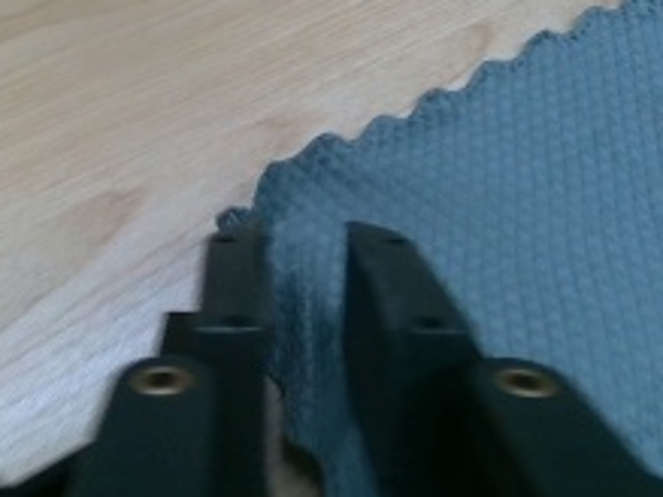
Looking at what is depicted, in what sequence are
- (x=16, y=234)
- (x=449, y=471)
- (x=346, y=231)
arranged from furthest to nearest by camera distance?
(x=16, y=234)
(x=346, y=231)
(x=449, y=471)

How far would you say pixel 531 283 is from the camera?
105mm

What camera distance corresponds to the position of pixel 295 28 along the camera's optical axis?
14.5 centimetres

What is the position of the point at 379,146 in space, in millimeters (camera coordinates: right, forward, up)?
(8, 117, 18)

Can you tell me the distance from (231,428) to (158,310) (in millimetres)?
46

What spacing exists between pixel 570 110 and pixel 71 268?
0.10 meters

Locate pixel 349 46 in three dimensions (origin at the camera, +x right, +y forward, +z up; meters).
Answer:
(0.004, 0.144, 0.044)

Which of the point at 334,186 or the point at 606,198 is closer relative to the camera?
the point at 334,186

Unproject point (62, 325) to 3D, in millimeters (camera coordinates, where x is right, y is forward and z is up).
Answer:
(-48, 111, -14)

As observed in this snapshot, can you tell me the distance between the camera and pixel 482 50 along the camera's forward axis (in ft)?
0.48

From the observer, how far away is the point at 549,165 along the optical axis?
0.13m

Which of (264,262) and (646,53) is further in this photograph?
(646,53)

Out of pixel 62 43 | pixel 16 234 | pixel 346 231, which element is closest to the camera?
pixel 346 231

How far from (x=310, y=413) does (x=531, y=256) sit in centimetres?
4.7

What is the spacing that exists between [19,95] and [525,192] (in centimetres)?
10.5

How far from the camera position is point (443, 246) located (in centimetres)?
10.6

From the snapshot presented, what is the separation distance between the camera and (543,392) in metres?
0.07

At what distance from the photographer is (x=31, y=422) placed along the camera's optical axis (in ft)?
0.34

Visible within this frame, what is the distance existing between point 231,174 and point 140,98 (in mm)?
27

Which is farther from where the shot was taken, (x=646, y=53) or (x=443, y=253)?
(x=646, y=53)

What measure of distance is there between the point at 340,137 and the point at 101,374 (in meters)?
0.06

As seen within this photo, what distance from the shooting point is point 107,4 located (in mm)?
145

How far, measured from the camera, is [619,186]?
0.13 meters
